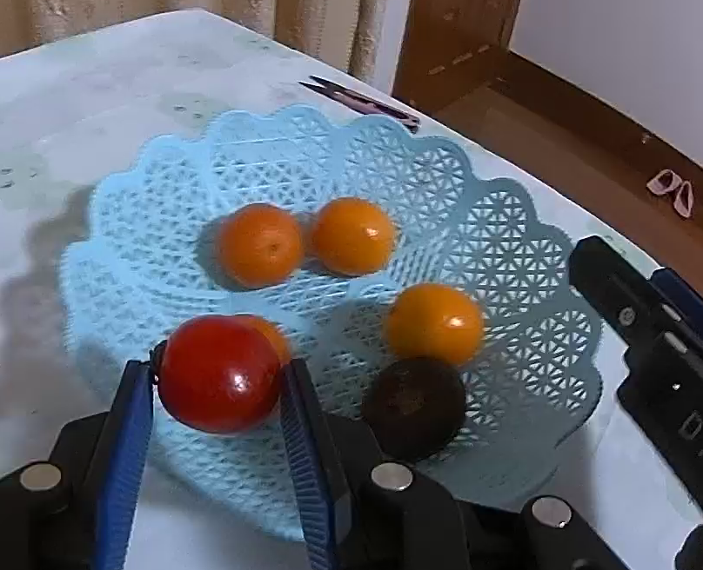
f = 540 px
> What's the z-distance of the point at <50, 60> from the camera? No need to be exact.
around 35 centimeters
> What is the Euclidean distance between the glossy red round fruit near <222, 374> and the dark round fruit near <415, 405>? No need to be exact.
around 10 centimeters
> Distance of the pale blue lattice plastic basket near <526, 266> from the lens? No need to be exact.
around 25 centimeters
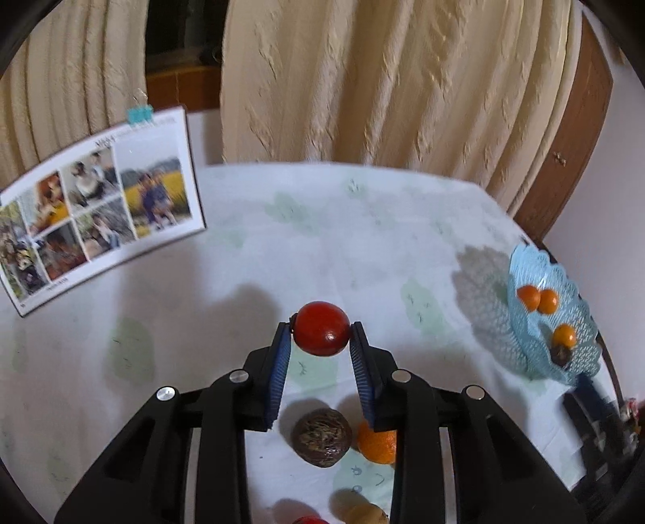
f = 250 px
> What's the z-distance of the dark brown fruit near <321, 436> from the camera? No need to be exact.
around 13 centimeters
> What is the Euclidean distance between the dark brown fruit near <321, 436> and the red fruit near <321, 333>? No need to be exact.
around 8 centimeters
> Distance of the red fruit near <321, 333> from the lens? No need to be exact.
around 11 centimeters
